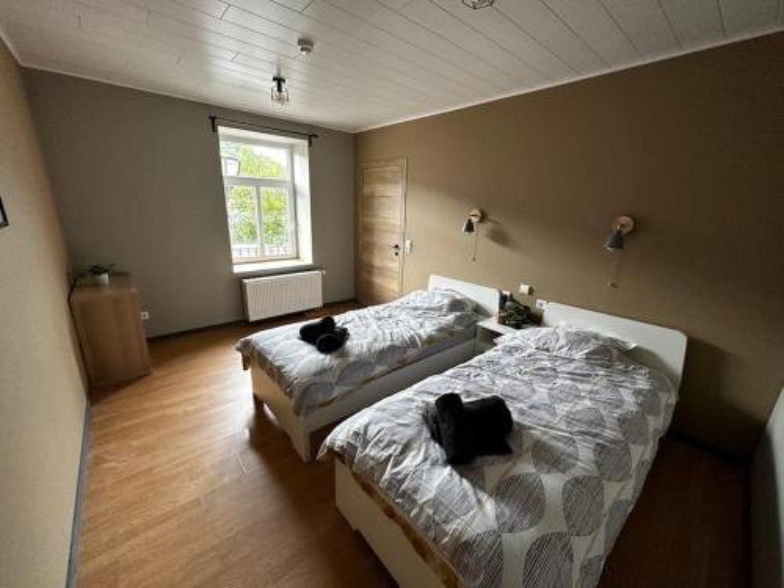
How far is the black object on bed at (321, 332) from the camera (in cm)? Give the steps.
Endpoints: (304, 324), (341, 348)
Physical span ≈ 31.7 cm
Span in pixels = √((341 - 304)² + (348 - 324)²) = 44 px
Focal length ≈ 320 px
Distance = focal length × physical span / span in pixels = 320 × 31.7 / 44 = 230.5 cm
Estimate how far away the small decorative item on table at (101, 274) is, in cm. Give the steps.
Endpoints: (89, 273), (110, 273)
Physical span ≈ 18.5 cm
Span in pixels = 110 - 89 = 21 px
Distance = focal length × physical span / span in pixels = 320 × 18.5 / 21 = 281.9 cm
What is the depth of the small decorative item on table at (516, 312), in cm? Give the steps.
Endpoints: (498, 315), (534, 315)
Physical span ≈ 32.3 cm
Span in pixels = 534 - 498 = 36 px
Distance = focal length × physical span / span in pixels = 320 × 32.3 / 36 = 287.1 cm
